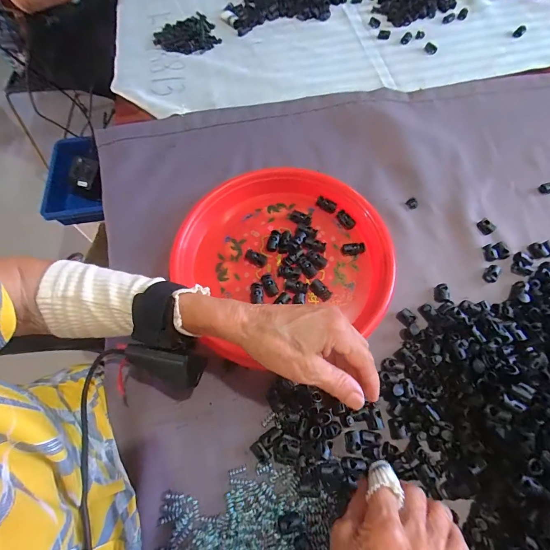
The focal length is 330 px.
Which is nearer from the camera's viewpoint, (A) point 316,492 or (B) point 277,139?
(A) point 316,492

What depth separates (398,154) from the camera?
1.518ft

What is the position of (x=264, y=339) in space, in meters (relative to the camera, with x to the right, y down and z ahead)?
(-0.008, 0.048, 0.245)

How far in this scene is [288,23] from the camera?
2.019 ft

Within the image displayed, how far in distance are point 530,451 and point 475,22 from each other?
2.299ft

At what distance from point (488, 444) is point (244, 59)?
0.64 metres

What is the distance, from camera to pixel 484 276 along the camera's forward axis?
1.288 ft

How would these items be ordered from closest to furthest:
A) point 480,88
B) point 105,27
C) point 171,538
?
1. point 171,538
2. point 480,88
3. point 105,27

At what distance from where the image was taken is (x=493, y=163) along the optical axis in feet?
1.49

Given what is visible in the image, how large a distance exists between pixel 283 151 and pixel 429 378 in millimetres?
361

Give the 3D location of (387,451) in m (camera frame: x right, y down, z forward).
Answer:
(0.110, 0.173, 0.322)

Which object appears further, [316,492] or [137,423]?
[137,423]

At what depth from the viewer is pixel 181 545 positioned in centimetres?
29.8

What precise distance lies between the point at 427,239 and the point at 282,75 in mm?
370

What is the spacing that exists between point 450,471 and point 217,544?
0.739 ft

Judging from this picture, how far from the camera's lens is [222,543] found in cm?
29.5

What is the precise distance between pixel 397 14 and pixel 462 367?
63.3cm

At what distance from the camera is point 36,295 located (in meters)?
0.27

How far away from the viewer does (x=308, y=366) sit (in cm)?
24.4

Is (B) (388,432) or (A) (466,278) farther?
(A) (466,278)

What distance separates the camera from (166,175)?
485 mm

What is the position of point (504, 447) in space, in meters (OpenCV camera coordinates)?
(0.206, 0.155, 0.296)

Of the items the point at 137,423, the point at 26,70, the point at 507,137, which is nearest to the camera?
the point at 137,423
